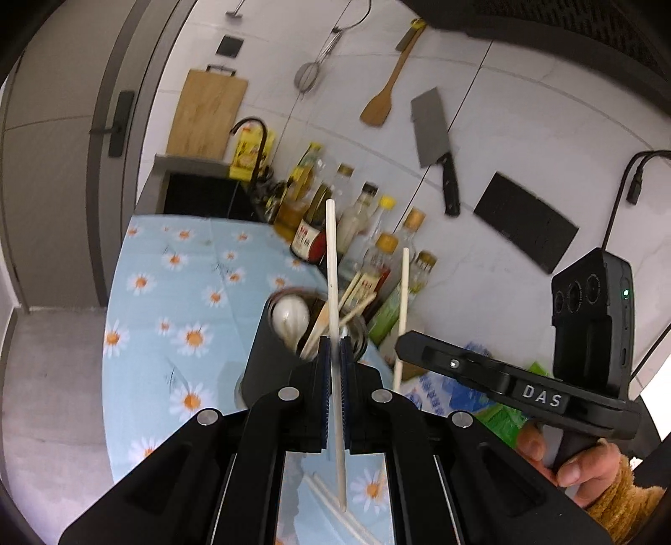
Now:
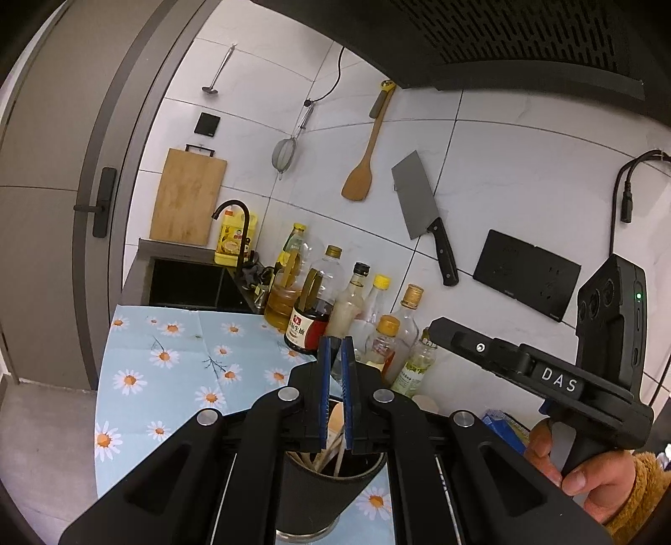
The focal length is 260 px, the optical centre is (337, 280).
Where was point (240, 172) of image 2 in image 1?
[261, 91]
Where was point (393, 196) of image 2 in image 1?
[409, 126]
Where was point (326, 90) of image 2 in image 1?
[355, 20]
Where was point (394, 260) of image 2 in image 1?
[402, 184]
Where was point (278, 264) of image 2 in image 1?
[291, 179]
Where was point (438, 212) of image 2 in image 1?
[449, 147]
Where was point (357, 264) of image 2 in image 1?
[367, 184]
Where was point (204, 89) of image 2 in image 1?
[227, 14]
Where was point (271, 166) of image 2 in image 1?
[293, 86]
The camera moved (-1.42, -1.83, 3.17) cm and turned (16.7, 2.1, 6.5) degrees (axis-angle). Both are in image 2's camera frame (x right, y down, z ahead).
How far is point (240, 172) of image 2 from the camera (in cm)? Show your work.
In image 1: (261, 91)
Lens distortion: too large to triangulate
Depth by eye: about 96.3 cm
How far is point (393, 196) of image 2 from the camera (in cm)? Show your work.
In image 1: (409, 126)
Lens distortion: too large to triangulate
Depth by eye: about 54.9 cm
